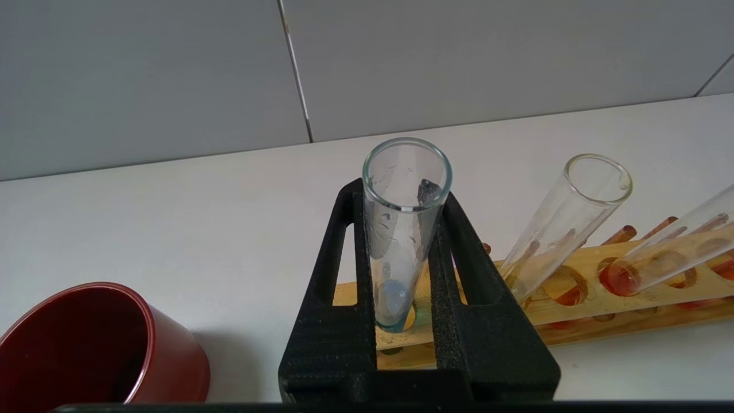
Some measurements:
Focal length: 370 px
- How far into the scene is the surface at (265, 345), counting from the camera (centimetres)? Leave out the unit.
= 26.7
- Is the dark red cup seen at (97, 344) more in the foreground than the surface at (552, 214)? (Y/N)
= N
- Range to the surface at (403, 85) (centimetres)? Leave out the unit.
= 32.5
- What's the range from the camera to the surface at (477, 62) (centimetres)? Leave out the unit.
= 31.2
- please estimate depth for the surface at (532, 393)
In centimetres, please. Leave out the unit.
= 6.6
- From this vantage point, how far off is the surface at (293, 47) (centimetres)? Leave out the unit.
= 28.1
- Work out how far the surface at (658, 27) is from the camera's viewpoint. In centimetres, please. Leave out the unit.
= 30.2
